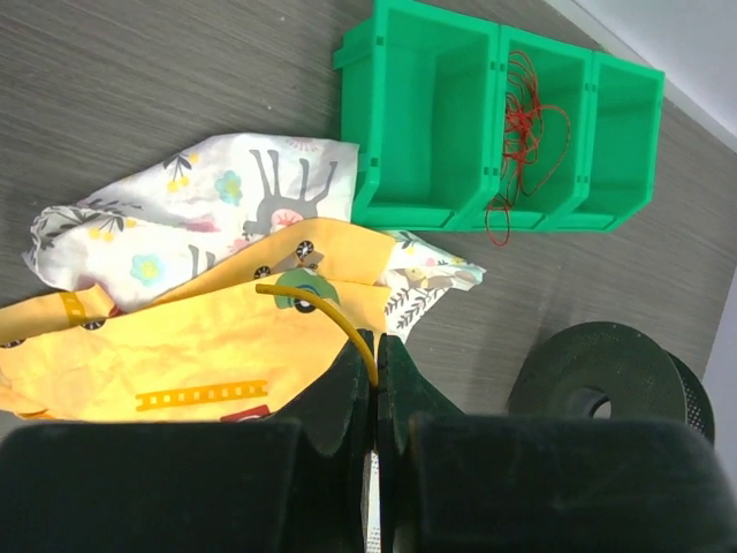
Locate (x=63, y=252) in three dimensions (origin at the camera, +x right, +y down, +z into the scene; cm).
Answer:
(-21.0, -1.6, 34.6)

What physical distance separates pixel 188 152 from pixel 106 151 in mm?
57

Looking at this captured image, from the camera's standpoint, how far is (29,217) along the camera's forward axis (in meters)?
0.351

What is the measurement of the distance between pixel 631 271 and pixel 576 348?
8.01 inches

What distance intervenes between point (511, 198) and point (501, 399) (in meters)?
0.241

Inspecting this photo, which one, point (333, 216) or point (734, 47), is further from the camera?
point (734, 47)

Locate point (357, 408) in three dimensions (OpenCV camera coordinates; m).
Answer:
(-0.002, 0.023, 0.087)

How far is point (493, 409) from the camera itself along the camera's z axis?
23.46 inches

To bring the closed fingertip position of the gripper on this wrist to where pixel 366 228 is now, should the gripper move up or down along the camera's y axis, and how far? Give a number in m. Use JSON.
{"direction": "up", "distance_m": 0.060}

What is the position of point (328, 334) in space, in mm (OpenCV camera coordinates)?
(-30, 45, 386)

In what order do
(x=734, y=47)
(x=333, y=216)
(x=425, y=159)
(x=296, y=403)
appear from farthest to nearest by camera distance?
(x=734, y=47) > (x=425, y=159) > (x=333, y=216) > (x=296, y=403)

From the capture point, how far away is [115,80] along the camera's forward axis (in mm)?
363

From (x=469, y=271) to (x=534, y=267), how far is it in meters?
0.151

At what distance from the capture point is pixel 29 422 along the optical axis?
369 mm

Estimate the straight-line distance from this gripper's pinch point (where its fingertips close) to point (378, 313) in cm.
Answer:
33.2

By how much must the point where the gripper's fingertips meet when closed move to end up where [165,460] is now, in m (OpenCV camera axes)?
(-0.015, -0.007, -0.117)

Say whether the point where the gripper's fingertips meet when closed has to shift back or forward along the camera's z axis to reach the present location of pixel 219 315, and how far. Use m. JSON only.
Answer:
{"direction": "forward", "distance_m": 0.236}

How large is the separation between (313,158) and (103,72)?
0.161 metres

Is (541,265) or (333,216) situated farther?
(541,265)

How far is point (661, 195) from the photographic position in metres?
0.692

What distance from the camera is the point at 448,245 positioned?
1.730ft

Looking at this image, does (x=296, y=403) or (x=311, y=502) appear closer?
(x=311, y=502)

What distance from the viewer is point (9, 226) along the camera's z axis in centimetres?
34.6

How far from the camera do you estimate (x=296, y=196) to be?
0.402 meters

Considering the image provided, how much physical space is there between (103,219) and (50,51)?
0.117m

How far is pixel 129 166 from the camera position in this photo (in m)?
0.375

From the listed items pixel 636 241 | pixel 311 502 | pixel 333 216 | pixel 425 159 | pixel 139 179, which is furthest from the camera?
pixel 636 241
